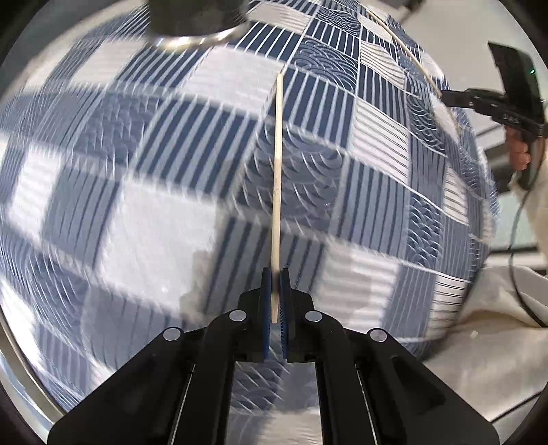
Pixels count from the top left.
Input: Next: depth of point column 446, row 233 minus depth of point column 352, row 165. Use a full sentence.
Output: Seen from the camera, point column 446, row 233 lies further off than point column 352, row 165 by about 2.7cm.
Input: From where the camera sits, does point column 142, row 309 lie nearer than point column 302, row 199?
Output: yes
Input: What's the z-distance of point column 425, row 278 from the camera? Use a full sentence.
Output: In this image, the depth of point column 425, row 278 is roughly 14.5cm.
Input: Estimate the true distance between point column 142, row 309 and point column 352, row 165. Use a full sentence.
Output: A string stretched from point column 142, row 309 to point column 352, row 165 would measure 15.8cm.
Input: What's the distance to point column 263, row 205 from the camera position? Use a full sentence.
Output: Measured from the camera, point column 263, row 205 is 11.5cm away.
